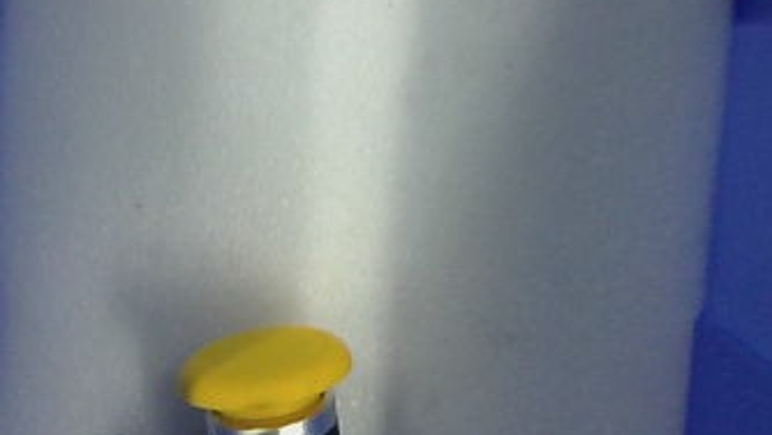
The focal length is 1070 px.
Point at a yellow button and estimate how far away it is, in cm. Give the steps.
Pixel: (264, 378)
Edges: (181, 377), (345, 377)
Size in the image = 345 − 181 = 164 px
Actual size ≈ 3.8 cm
Distance = focal length × actual size ÷ size in the image = 1070 × 3.8 ÷ 164 = 24.8 cm
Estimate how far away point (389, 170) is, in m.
0.27
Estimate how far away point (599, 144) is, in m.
0.28
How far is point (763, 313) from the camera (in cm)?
25.5
